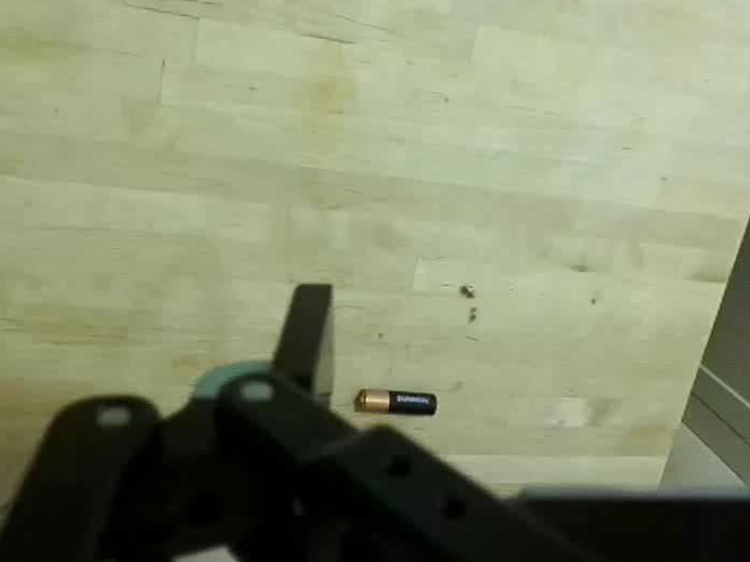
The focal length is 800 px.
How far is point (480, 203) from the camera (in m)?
0.477
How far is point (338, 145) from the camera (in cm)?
44.2
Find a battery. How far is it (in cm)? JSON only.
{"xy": [397, 402], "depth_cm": 49.6}
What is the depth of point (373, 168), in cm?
45.2
